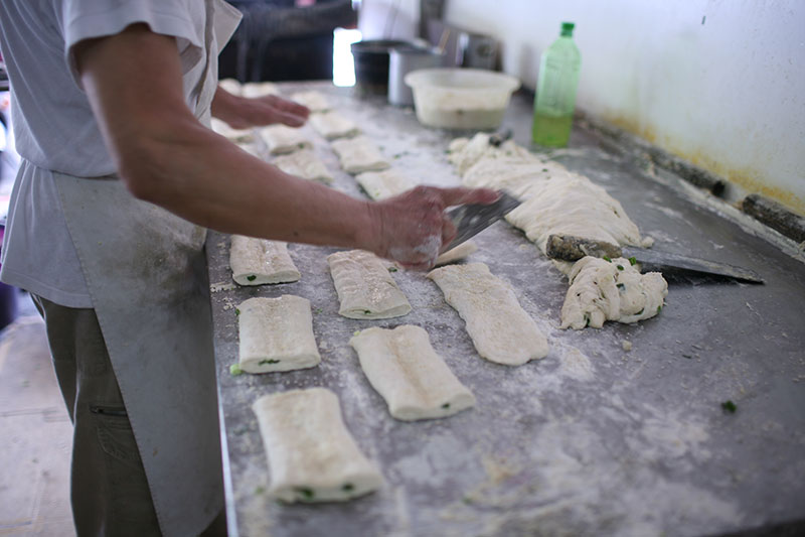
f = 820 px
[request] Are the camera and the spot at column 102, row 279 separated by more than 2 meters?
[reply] no
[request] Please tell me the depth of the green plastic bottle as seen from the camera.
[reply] approximately 1.70 meters
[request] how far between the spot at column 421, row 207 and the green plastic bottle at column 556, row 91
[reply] approximately 0.81 meters
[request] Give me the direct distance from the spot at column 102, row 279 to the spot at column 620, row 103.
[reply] approximately 1.14 meters
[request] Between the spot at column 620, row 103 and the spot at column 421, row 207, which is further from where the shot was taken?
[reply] the spot at column 620, row 103
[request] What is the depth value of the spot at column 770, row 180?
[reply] approximately 1.32 meters
